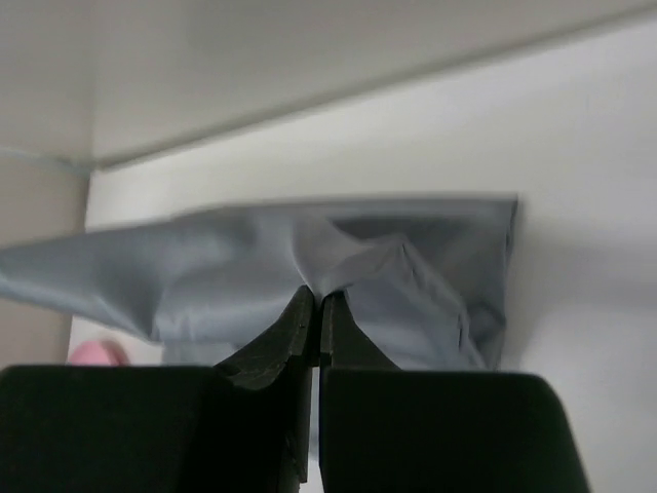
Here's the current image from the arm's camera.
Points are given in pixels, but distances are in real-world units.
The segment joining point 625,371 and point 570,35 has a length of 27 centimeters.
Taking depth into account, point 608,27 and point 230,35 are 31 centimeters apart.
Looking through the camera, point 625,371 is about 28 centimeters away.
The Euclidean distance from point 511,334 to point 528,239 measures 8 centimeters.
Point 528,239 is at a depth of 33 centimeters.
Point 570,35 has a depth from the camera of 33 centimeters.
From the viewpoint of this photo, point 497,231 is 33 centimeters away.
